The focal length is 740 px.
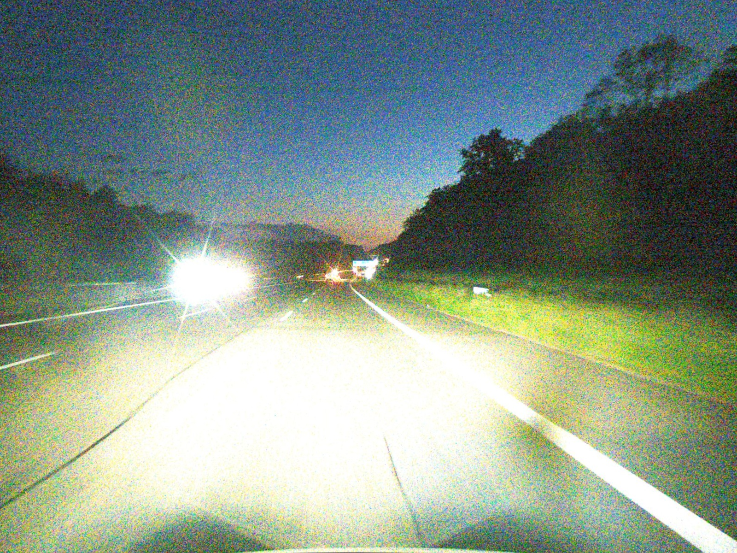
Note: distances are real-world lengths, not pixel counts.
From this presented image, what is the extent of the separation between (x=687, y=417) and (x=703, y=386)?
7.00ft

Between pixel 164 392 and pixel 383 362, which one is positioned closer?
pixel 164 392

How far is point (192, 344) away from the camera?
1623 cm

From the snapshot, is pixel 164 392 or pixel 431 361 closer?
pixel 164 392

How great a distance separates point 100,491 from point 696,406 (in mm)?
7391

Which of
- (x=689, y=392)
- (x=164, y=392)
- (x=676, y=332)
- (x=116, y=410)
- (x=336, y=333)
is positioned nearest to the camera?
(x=116, y=410)

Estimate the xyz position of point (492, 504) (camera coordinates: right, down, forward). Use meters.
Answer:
(0.85, 1.48, 5.12)

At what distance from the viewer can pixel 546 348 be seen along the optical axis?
17.2 metres

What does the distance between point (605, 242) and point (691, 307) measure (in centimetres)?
1355

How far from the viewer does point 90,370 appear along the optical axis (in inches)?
456

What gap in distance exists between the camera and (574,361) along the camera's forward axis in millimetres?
14382

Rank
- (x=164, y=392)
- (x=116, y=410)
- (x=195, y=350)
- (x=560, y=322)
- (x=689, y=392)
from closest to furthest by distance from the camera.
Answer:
(x=116, y=410) < (x=164, y=392) < (x=689, y=392) < (x=195, y=350) < (x=560, y=322)

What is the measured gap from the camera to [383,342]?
1769 centimetres

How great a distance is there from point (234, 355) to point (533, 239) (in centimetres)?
2719

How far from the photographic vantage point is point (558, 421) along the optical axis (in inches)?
324

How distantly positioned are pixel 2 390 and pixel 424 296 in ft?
122

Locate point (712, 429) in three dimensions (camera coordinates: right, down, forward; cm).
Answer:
(365, 155, 801)

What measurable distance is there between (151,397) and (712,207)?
1713cm

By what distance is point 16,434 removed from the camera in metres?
6.99

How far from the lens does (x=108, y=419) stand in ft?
25.6

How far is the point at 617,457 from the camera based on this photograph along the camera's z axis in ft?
21.6

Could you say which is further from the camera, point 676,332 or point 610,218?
point 610,218

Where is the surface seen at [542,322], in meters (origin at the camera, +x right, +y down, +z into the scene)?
(4.66, 1.18, 20.05)
